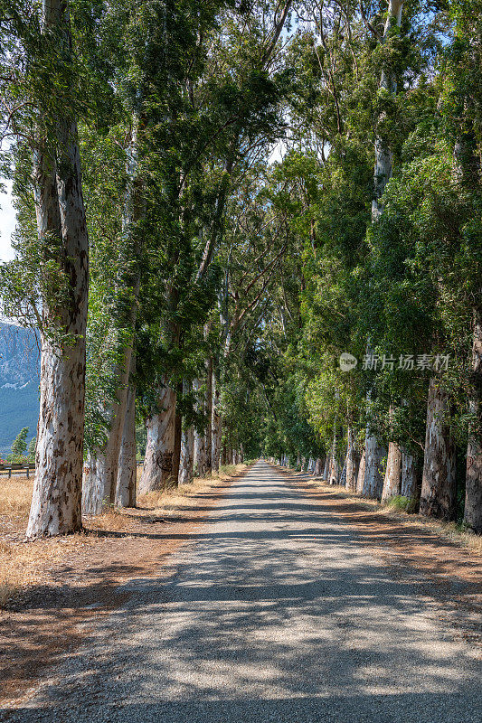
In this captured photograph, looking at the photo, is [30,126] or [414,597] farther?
[30,126]

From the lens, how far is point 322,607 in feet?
17.9

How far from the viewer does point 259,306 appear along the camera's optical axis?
38.8 metres

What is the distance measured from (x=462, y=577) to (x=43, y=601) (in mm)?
5464

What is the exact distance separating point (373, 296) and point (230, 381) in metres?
21.9

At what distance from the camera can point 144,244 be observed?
1347 centimetres

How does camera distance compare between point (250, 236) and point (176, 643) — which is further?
point (250, 236)

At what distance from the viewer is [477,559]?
8.16 meters

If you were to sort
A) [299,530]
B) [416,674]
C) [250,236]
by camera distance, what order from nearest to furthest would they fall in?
[416,674] < [299,530] < [250,236]

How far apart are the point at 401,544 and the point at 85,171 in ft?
34.3

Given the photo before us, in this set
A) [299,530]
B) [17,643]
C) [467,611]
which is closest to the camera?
[17,643]

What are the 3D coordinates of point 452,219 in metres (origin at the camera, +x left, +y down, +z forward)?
(-4.71, -3.17, 11.33)

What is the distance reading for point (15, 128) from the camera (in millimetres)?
7820

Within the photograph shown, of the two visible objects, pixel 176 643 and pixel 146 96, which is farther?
pixel 146 96

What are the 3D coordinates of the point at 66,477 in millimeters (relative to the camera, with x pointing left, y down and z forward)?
(3044, 2027, 8883)

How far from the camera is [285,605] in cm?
559

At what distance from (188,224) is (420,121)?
7.97m

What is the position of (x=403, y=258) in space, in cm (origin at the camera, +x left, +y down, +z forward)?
(-412, -260, 1289)

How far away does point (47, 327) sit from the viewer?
8680 mm

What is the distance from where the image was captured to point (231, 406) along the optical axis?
117ft

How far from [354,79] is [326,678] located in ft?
73.3

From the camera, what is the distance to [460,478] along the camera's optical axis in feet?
52.9

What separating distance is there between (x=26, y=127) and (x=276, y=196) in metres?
21.7
